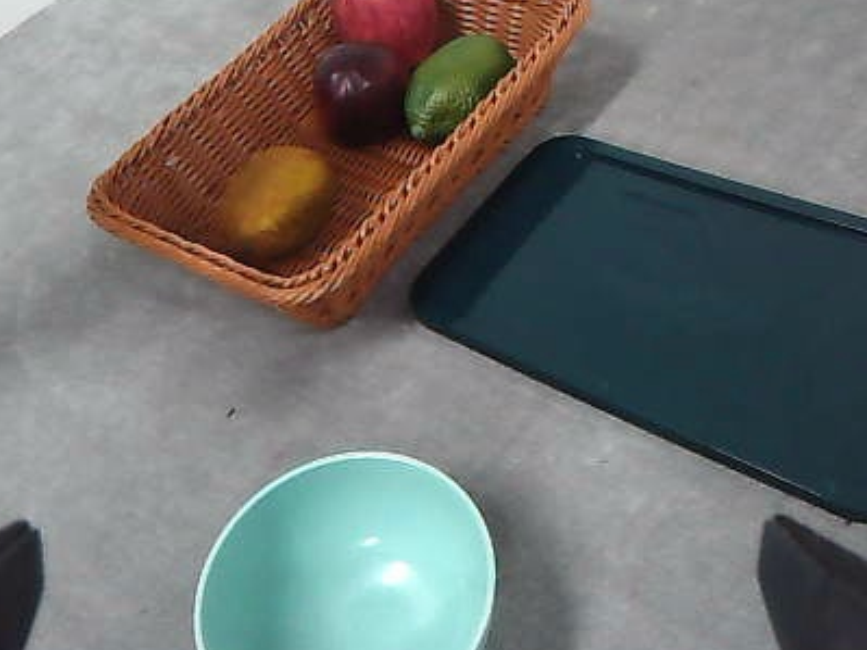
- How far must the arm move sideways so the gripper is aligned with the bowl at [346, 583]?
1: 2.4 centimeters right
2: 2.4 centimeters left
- 2: 2.4 centimeters left
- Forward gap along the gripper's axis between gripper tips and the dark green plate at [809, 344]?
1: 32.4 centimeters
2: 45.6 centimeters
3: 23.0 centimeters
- 1: 32.4 centimeters
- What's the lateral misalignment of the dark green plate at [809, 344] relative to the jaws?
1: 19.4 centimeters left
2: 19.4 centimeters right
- 2: 19.4 centimeters right
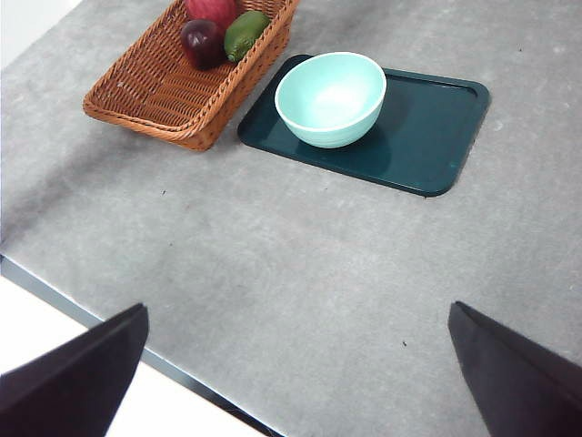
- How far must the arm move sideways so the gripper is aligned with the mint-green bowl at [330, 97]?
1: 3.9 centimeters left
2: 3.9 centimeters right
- 2: 3.9 centimeters right
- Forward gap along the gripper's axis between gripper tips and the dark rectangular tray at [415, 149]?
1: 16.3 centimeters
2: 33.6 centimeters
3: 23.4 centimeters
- 2: 33.6 centimeters
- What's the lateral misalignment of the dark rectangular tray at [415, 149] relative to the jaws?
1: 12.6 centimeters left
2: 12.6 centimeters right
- 2: 12.6 centimeters right
